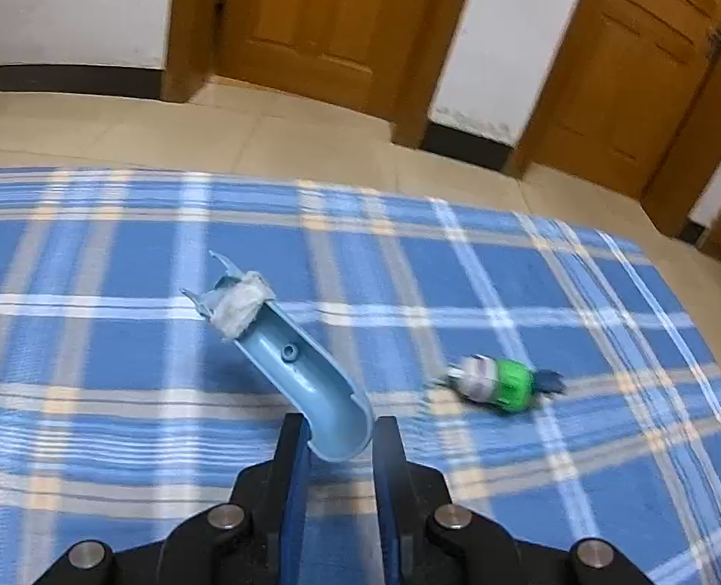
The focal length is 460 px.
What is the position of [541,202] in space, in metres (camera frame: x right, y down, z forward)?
(0.689, -0.347, 1.649)

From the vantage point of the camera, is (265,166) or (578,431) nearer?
(578,431)

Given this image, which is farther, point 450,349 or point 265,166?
point 265,166

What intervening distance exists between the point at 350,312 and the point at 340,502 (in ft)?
0.295

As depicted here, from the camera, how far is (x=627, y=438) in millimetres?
192

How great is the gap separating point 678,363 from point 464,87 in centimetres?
148.6

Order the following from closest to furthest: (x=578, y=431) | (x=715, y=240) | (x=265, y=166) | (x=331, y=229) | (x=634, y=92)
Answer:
(x=578, y=431), (x=331, y=229), (x=265, y=166), (x=634, y=92), (x=715, y=240)

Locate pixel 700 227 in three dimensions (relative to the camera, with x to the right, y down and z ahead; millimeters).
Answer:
(1680, -335, 1822)

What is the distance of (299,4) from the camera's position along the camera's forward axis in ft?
5.106

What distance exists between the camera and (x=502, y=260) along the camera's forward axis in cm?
27.1

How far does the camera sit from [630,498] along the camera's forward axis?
168mm

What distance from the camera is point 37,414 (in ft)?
0.442

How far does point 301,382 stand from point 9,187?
23.0 centimetres

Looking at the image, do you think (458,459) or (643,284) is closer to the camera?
(458,459)

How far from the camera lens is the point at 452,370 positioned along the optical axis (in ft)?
0.616

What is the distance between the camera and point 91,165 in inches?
46.45

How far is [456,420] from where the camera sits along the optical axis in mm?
181

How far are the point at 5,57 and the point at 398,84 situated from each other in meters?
1.687

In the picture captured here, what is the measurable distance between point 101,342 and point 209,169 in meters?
1.221

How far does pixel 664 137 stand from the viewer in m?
1.793

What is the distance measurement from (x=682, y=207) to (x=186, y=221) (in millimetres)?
2236

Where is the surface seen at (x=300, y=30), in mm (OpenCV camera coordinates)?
(-229, -1047, 1624)

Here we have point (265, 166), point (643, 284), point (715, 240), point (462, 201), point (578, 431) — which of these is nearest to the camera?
point (578, 431)
